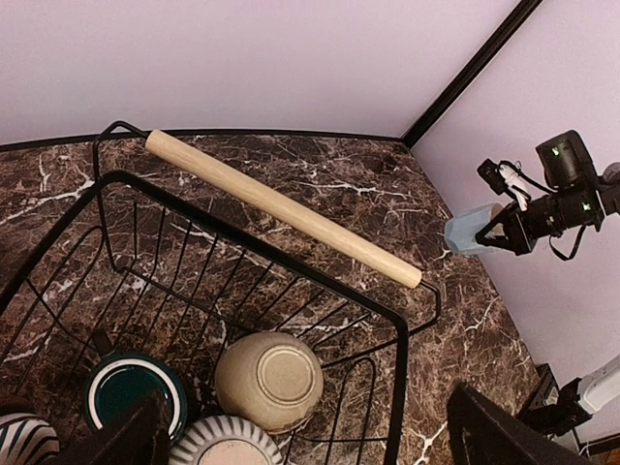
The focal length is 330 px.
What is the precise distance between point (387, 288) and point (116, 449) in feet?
1.656

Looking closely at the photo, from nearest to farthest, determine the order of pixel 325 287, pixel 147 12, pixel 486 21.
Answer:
pixel 325 287 < pixel 147 12 < pixel 486 21

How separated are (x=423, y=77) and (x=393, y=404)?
0.710 meters

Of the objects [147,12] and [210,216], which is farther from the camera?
[147,12]

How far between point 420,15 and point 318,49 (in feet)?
0.729

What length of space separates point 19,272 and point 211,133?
1.387ft

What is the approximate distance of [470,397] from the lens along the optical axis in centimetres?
7.9

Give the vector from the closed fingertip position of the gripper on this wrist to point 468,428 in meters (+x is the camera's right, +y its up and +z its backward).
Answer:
(0.046, -0.003, 0.015)

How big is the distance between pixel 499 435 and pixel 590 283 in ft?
2.558

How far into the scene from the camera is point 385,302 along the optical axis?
20.02 inches

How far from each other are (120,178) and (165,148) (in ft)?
0.194

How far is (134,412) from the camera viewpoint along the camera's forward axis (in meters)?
0.074

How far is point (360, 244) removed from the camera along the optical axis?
25.4 centimetres

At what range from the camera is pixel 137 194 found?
1.356 feet

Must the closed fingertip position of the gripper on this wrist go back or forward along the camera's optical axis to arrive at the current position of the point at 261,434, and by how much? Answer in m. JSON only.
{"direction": "forward", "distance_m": 0.151}

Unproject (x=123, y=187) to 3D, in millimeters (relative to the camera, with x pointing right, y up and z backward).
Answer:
(-245, 63, -409)

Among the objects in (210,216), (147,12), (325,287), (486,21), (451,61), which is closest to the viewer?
(210,216)

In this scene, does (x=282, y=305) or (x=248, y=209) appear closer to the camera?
(x=282, y=305)

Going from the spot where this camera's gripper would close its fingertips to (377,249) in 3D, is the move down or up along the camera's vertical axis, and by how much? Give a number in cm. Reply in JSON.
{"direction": "up", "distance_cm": 4.1}

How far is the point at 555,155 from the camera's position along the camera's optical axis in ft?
1.105

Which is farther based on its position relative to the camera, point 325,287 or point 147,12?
point 147,12

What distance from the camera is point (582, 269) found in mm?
564

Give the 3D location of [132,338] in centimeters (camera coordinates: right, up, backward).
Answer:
(-18.5, -11.4, -31.7)

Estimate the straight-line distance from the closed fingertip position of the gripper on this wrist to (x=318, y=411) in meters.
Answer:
0.318

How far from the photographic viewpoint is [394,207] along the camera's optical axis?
66.0 cm

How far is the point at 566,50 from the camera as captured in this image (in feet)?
1.652

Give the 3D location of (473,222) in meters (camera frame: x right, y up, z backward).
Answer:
(0.286, 0.019, -0.506)
